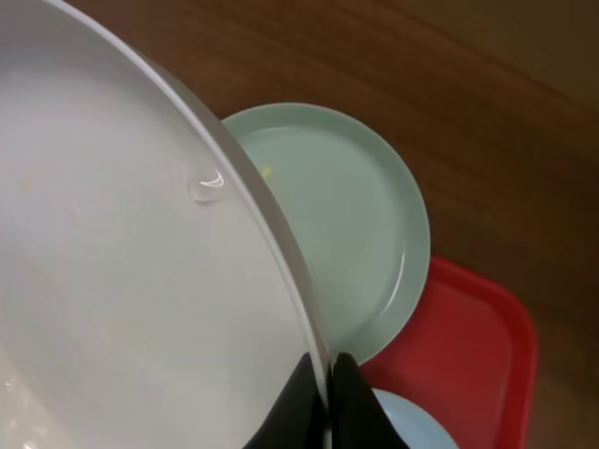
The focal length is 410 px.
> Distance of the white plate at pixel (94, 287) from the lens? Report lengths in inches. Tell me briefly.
The range from the camera to the white plate at pixel (94, 287) is 4.8 in.
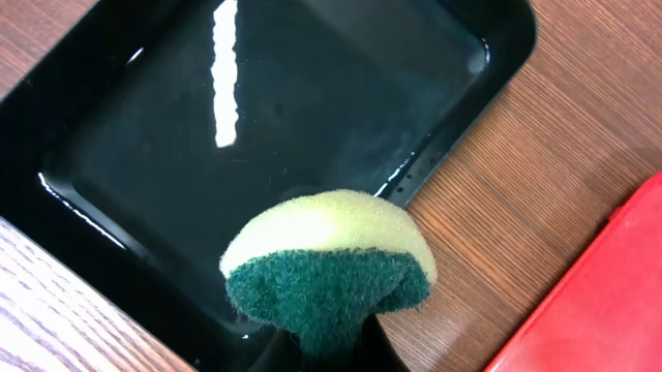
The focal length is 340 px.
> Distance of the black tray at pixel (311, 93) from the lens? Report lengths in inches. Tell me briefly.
The range from the camera to the black tray at pixel (311, 93) is 8.5 in.
